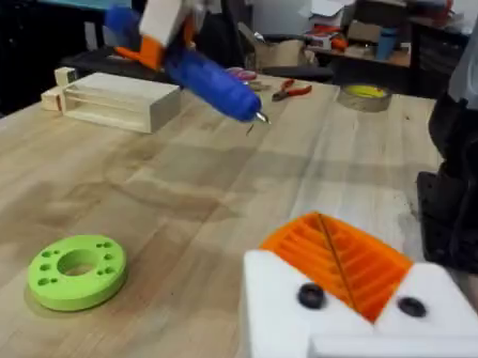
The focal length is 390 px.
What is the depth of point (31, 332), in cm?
32.7
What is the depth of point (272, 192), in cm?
52.2
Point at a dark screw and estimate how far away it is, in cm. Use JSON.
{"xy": [310, 293], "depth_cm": 11.6}
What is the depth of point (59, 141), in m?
0.627
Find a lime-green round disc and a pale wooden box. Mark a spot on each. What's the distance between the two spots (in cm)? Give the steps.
Lime-green round disc: at (77, 267), depth ≈ 38.6 cm
Pale wooden box: at (127, 103), depth ≈ 66.7 cm
Difference across the image ≈ 23.2 cm
Depth difference = 66.7 − 38.6 = 28.1 cm
Straight-line distance = √(difference across the image² + depth difference²) = √(23.2² + 28.1²) = 36.4 cm
